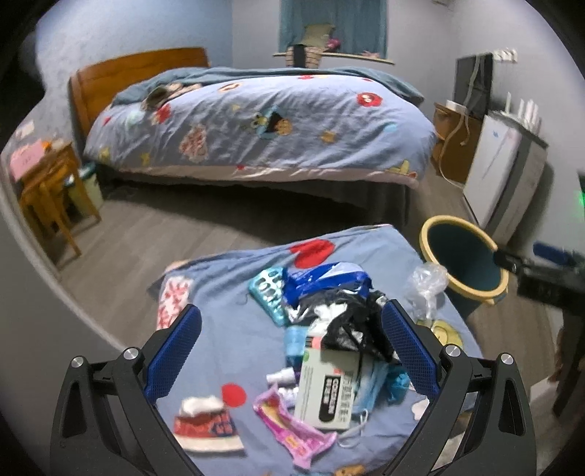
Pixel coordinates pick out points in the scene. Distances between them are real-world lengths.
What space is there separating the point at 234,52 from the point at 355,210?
3.34 metres

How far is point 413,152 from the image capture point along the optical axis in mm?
461

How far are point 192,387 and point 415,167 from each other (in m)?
0.62

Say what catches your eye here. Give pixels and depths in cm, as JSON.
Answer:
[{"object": "white box", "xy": [329, 388], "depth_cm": 22.7}, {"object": "cushion", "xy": [227, 278], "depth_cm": 38.4}, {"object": "black bag", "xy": [351, 330], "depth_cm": 24.0}, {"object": "pink wrapper", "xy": [293, 432], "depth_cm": 20.2}]

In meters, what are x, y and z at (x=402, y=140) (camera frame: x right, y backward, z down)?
(0.272, -0.472, -0.252)

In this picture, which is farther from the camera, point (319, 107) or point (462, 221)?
point (319, 107)

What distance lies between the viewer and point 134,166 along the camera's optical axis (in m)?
0.95

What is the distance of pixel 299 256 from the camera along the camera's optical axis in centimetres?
42.6

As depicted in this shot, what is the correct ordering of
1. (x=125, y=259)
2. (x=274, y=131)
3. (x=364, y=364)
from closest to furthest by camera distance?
(x=364, y=364), (x=274, y=131), (x=125, y=259)

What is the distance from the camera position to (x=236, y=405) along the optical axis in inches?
9.25

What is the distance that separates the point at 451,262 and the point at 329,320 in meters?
0.48

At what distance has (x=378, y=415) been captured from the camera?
220 mm

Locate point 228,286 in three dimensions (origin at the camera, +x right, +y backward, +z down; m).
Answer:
(-0.112, -0.377, 0.077)

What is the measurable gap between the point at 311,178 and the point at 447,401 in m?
0.64

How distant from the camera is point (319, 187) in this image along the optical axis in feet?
2.37

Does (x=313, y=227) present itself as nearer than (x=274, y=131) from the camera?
No

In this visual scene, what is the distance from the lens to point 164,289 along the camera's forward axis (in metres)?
0.37

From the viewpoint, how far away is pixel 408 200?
26.39 inches
